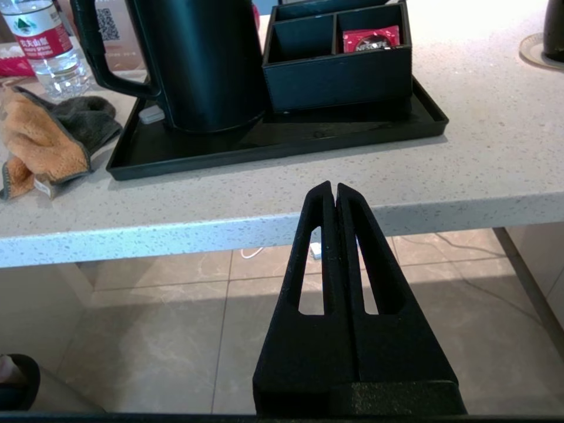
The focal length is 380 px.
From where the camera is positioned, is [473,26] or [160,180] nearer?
[160,180]

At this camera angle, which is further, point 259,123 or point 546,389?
point 546,389

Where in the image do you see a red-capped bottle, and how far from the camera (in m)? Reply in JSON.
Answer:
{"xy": [42, 44], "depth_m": 0.556}

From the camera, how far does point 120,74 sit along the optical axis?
0.61 metres

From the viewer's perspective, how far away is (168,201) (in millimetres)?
389

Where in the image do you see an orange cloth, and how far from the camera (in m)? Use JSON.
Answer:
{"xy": [44, 144], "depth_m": 0.432}

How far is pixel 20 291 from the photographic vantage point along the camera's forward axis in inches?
45.45

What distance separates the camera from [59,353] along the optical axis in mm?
1275

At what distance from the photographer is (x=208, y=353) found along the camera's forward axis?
1.22 metres

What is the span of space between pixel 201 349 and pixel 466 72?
1.09 meters

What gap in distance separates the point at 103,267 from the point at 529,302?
1.53 metres

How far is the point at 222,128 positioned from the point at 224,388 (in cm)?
93.0

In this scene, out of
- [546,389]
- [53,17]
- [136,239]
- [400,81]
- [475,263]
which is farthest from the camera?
[475,263]

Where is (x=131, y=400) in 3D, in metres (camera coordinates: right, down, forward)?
(-0.453, 0.573, 1.159)

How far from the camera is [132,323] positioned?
1.34m

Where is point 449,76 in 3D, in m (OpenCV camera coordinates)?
(0.226, -0.182, 0.501)

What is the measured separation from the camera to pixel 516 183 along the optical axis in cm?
34.3

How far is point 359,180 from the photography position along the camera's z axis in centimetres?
37.4

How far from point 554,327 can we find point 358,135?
107.6cm
